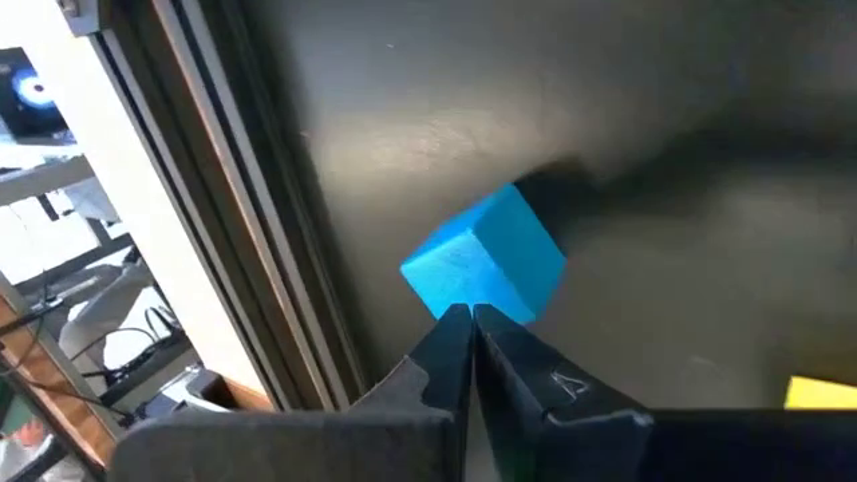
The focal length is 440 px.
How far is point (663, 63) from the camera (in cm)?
9.1
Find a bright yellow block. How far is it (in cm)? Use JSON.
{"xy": [813, 394], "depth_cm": 10.7}
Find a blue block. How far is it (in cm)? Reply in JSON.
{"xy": [489, 260], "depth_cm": 10.5}
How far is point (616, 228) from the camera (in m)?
0.11
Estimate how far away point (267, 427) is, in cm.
3.5
